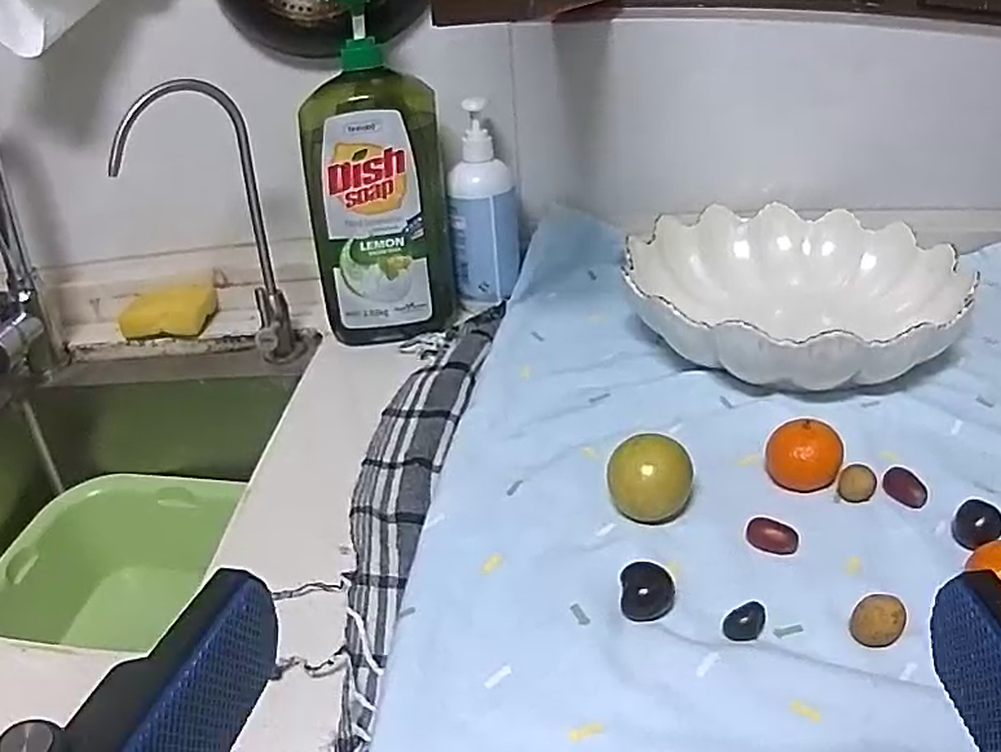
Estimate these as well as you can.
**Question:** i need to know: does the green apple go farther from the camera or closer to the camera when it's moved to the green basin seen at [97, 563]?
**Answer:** farther

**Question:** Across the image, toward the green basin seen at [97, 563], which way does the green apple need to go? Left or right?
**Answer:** left

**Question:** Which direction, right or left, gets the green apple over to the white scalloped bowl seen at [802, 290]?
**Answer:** right

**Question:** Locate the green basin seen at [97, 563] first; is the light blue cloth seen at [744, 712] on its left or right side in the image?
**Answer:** right

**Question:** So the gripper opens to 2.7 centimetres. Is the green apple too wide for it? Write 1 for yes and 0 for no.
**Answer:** 1

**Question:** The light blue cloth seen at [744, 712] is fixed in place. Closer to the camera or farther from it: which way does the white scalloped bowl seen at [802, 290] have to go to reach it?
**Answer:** closer

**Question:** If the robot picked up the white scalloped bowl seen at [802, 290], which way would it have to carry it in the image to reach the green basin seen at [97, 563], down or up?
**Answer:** down

